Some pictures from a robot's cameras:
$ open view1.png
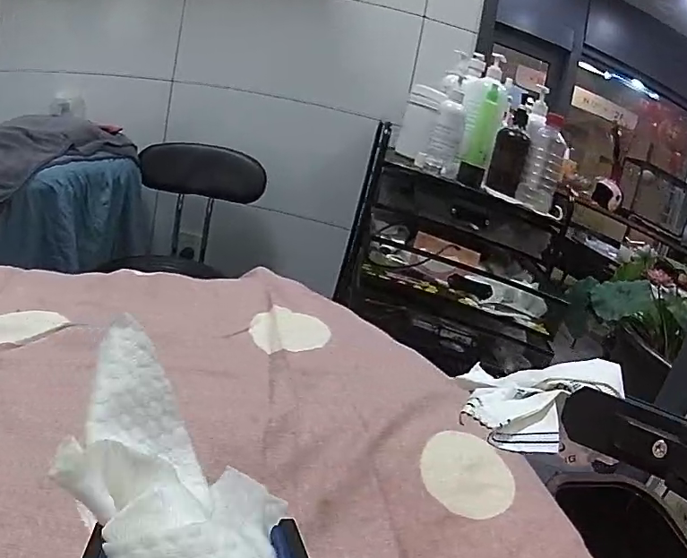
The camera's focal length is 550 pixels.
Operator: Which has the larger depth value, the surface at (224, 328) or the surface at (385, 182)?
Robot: surface at (385, 182)
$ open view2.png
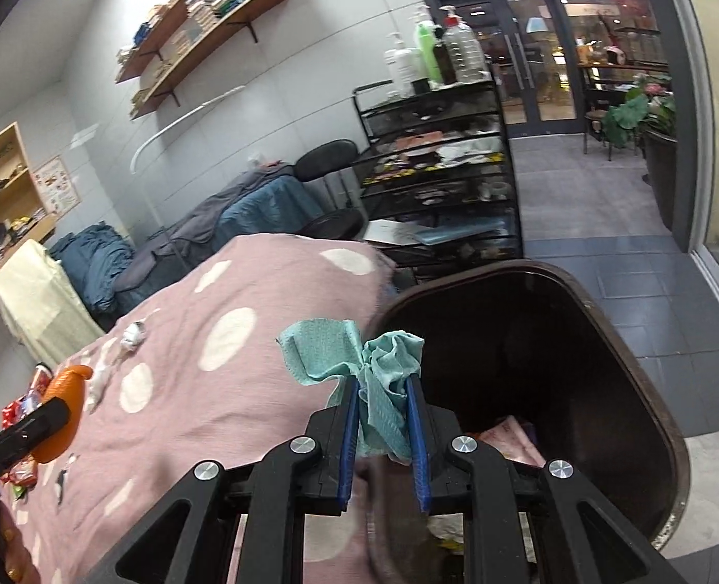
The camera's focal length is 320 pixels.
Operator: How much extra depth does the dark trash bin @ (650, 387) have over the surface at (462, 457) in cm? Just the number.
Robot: 7.4
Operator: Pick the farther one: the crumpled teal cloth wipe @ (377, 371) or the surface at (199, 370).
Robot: surface at (199, 370)
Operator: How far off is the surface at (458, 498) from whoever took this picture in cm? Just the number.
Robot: 6.0
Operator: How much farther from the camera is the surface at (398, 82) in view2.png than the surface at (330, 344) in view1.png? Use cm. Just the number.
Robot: 36.7
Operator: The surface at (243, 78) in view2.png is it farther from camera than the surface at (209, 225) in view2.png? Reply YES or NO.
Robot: YES
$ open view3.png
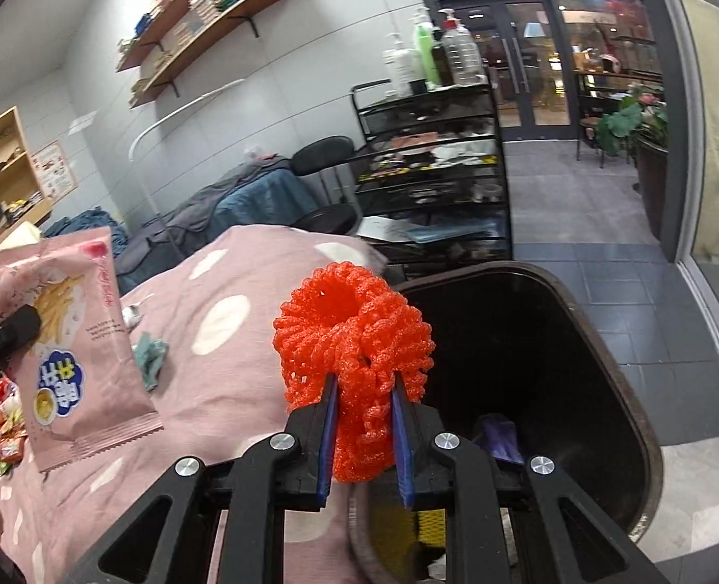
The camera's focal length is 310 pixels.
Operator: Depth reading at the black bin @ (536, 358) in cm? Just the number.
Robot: 31.5
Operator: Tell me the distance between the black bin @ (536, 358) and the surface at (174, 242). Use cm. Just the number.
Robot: 111.5
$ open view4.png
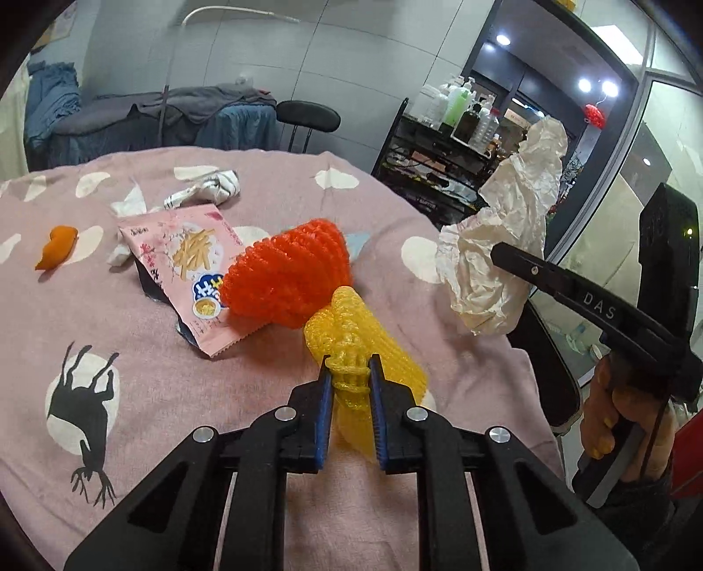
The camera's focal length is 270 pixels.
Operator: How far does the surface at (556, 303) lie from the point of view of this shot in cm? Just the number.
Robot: 154.0
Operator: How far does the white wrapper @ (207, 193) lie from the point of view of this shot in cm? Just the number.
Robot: 23.8
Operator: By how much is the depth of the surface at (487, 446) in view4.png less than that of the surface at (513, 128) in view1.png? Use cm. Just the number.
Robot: 91.2
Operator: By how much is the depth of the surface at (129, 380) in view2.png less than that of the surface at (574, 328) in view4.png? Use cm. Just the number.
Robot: 130.7
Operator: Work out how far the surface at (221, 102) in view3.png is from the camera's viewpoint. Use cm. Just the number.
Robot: 132.6
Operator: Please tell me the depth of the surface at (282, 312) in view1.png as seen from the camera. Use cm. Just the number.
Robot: 43.7
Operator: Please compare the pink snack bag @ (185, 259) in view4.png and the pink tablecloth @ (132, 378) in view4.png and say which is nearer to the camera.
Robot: pink tablecloth
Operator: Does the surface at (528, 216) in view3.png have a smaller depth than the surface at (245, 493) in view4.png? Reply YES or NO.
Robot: NO
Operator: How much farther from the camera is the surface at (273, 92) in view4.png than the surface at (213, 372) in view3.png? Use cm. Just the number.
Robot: 83.7
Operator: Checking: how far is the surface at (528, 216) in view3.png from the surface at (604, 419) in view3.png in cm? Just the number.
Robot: 196.8
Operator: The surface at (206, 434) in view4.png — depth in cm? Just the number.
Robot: 6.3
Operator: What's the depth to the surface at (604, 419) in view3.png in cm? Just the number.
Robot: 17.6
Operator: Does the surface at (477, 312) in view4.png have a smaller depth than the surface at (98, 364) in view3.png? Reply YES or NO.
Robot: NO
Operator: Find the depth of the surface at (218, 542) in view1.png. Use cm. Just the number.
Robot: 9.7
